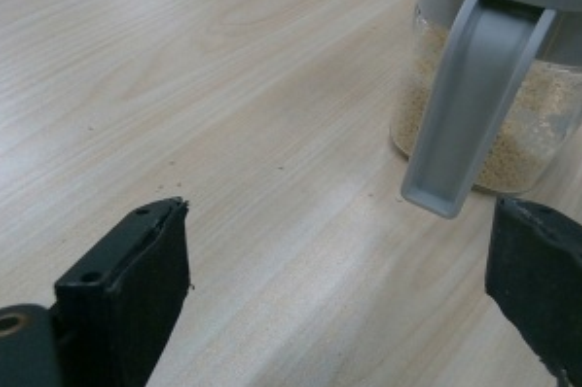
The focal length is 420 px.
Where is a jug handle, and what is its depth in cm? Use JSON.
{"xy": [499, 28], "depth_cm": 11.4}
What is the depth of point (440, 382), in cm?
13.9
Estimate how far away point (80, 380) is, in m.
0.067
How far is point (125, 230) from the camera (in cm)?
8.1
